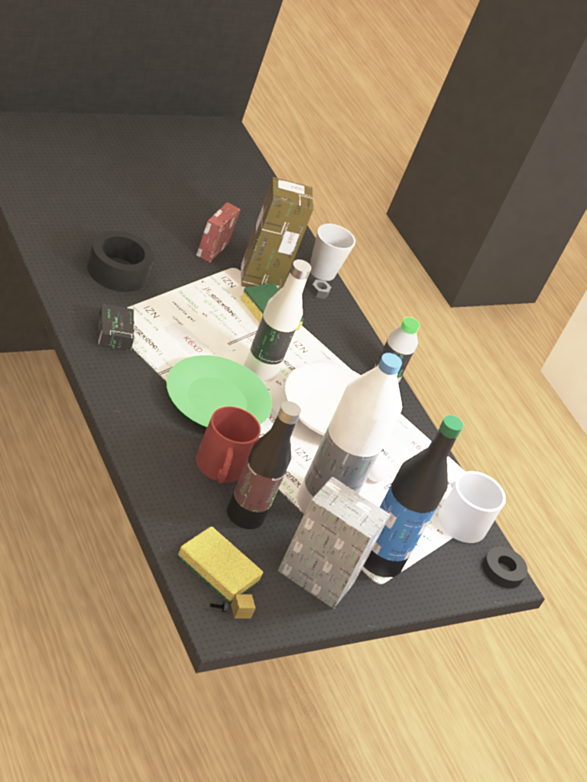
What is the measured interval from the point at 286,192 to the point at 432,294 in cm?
148.9

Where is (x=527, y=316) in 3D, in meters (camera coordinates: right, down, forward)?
(0.650, -0.207, 4.004)

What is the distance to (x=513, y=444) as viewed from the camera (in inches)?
140.82

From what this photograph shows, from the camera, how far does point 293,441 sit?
235.1 cm

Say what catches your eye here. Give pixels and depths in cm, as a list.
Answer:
- bottle (413, 501): 208.3 cm
- sponge (219, 564): 207.7 cm

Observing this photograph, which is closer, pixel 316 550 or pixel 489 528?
pixel 316 550

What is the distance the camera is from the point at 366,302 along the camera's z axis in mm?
3817

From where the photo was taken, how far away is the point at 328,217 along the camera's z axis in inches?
159.62

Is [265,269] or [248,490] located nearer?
[248,490]

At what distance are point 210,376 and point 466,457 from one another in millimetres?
1237

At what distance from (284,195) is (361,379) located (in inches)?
20.77

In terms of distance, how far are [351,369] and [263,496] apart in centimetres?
47.2

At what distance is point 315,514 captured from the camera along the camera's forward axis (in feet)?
6.709

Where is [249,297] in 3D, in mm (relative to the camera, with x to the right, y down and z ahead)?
(-78, -165, 2552)

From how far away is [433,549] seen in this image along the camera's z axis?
2.270 metres

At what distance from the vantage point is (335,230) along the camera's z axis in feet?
8.844

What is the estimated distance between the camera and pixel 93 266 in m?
2.485
